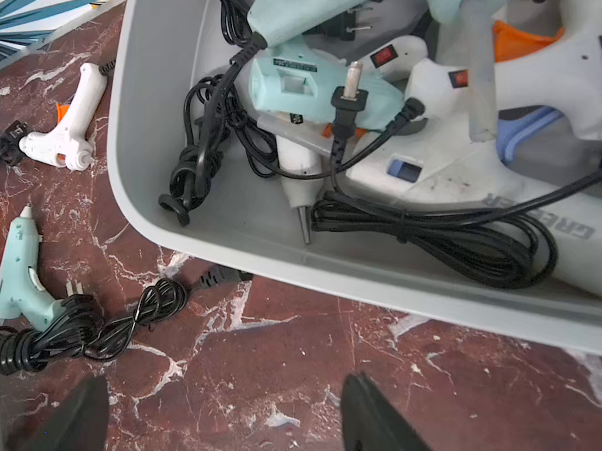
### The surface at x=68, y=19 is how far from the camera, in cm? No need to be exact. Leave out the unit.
42

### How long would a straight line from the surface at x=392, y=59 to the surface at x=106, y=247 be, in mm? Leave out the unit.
294

